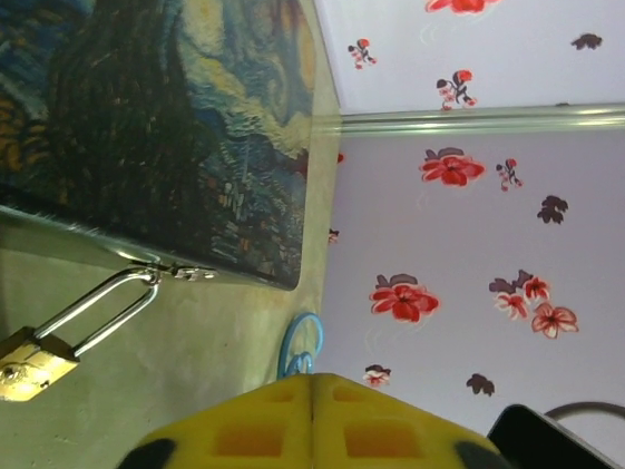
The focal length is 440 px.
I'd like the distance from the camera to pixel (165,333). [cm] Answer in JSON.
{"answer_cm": 29.0}
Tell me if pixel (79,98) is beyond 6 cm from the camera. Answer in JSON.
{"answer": true}
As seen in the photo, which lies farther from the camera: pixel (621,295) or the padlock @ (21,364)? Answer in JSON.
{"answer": "pixel (621,295)"}
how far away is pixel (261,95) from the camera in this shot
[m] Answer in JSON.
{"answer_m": 0.212}
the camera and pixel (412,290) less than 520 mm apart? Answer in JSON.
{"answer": false}
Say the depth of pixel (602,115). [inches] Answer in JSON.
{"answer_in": 31.7}
